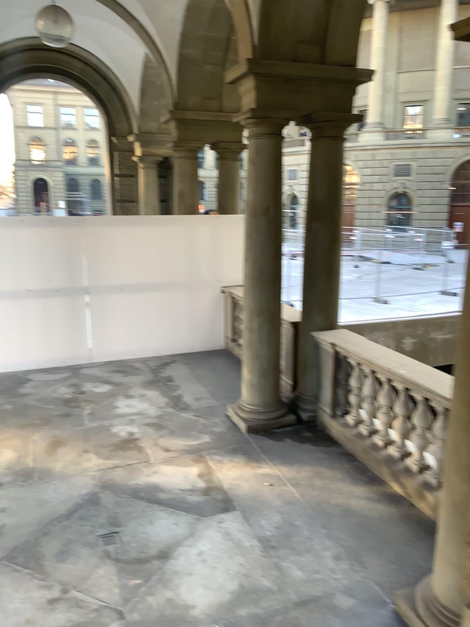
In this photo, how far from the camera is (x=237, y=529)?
12.3 ft

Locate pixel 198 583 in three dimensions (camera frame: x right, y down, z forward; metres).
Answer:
(-0.22, 1.71, 3.23)

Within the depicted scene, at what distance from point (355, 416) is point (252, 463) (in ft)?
3.52

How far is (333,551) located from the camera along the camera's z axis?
11.6 ft

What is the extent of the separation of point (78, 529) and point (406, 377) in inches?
107

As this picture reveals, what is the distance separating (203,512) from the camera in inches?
156

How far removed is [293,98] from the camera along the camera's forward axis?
4.86m

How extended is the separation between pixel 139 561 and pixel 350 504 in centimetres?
165

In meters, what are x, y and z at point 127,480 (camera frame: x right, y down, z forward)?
(-0.90, 1.46, 4.38)

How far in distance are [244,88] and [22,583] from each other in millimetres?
4336

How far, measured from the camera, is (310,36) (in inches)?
187

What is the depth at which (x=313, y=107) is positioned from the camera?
493 centimetres

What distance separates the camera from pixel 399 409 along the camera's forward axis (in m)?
4.28

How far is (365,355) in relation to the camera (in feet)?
15.5

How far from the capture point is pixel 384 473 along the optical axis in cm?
436

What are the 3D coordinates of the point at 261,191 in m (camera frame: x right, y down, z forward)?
(0.27, -1.11, 4.99)

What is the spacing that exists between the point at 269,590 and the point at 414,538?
3.73 ft
